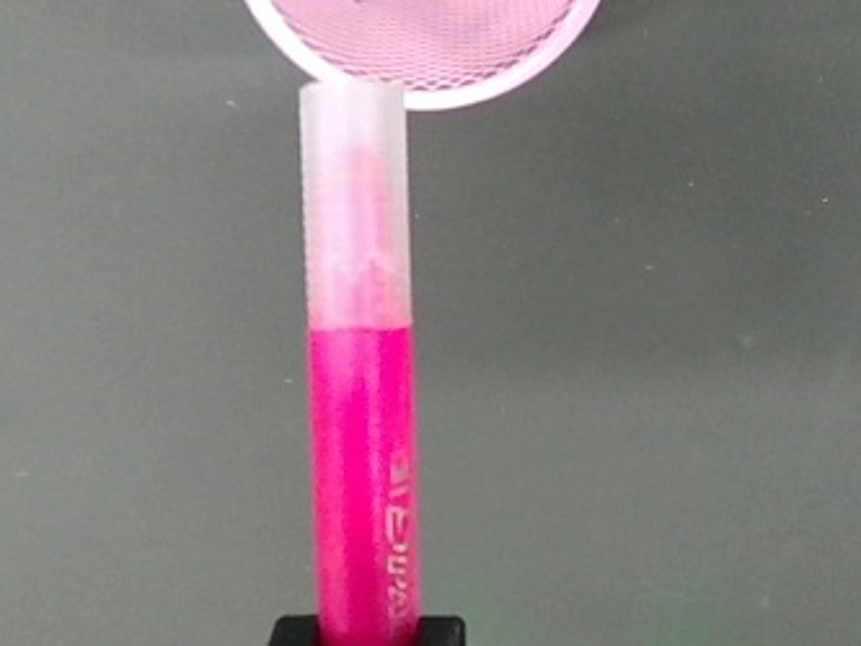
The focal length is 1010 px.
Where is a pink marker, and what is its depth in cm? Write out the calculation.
Position in the image: (355, 174)
Opposite edges: (315, 514), (416, 511)
Apparent size = √((416 - 315)² + (514 - 511)²) = 101 px
True size ≈ 1.5 cm
Depth = focal length · true size / apparent size = 1010 · 1.5 / 101 = 15.0 cm
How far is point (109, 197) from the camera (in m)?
0.385
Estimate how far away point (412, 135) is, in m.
0.368
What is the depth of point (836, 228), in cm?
39.1
